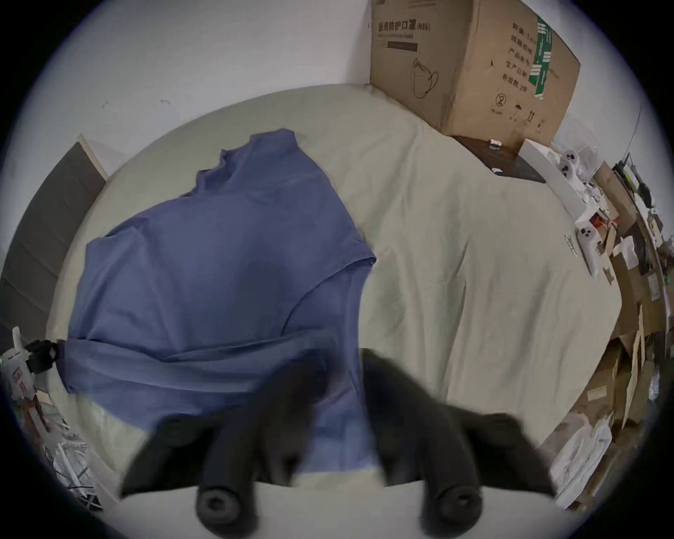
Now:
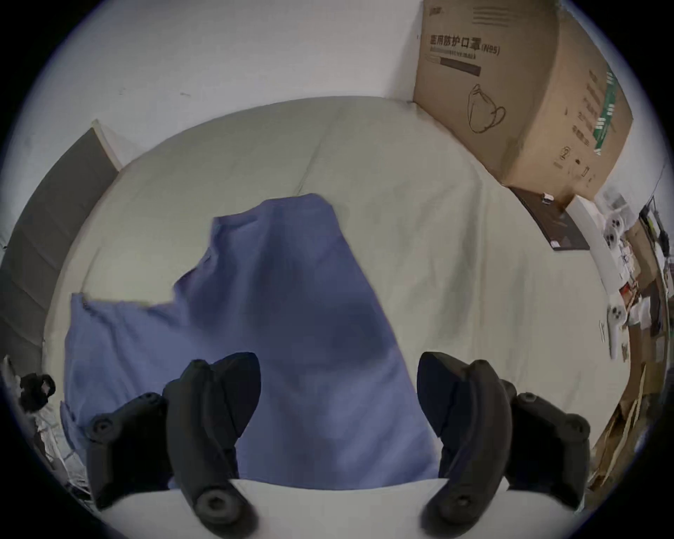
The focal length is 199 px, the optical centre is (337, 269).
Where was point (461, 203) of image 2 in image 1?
[397, 145]
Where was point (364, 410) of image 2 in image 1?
[320, 267]
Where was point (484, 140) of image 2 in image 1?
[426, 103]
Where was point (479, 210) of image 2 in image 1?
[414, 148]
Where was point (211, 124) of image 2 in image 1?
[191, 123]
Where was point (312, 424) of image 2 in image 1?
[280, 283]
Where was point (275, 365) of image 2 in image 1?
[253, 247]
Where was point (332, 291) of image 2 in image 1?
[294, 199]
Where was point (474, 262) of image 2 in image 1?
[405, 176]
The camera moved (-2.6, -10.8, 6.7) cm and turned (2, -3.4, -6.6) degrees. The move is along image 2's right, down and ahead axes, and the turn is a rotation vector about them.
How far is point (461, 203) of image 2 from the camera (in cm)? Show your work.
Match in image 1: (397, 145)
Lens distortion: too large to triangulate
Depth by eye ≈ 24.7 cm
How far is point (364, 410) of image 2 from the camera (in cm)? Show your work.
Match in image 1: (320, 267)
Lens distortion: too large to triangulate
Depth by eye ≈ 13.2 cm
